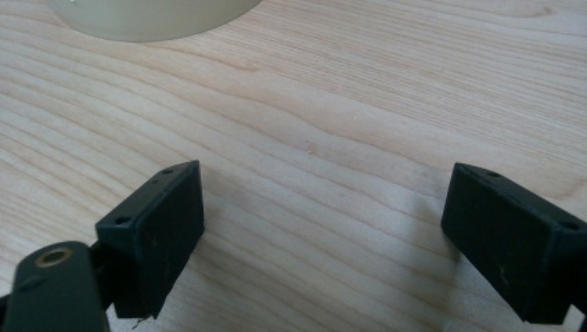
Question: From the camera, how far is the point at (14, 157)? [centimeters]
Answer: about 11.3 centimeters

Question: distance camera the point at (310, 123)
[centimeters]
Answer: about 11.9 centimeters

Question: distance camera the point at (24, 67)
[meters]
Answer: about 0.134 meters

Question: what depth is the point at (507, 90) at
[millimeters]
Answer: about 127 millimeters

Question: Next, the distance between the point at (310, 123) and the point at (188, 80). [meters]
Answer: about 0.057 meters

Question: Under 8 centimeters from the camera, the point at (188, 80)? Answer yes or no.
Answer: no

